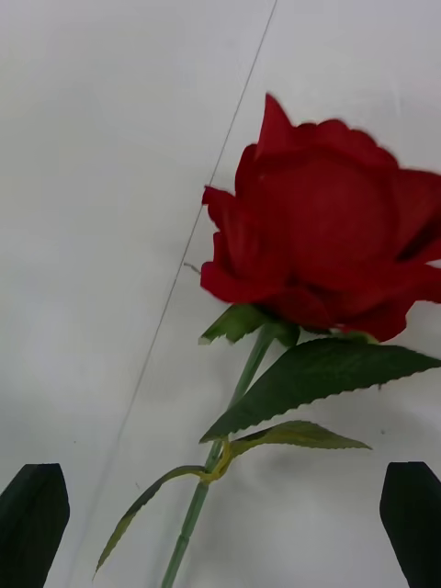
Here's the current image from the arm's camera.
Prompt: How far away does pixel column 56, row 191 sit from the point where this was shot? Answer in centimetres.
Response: Estimated at 22.2 cm.

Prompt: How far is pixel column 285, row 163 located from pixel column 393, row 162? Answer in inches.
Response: Estimated: 1.2 in.

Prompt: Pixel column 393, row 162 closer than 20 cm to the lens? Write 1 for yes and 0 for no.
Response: 1

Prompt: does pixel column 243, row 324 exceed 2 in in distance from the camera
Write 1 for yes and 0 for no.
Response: 1

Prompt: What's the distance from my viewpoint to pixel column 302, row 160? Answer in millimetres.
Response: That's 99 mm.

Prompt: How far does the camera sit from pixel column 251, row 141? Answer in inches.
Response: 6.8 in, roughly.

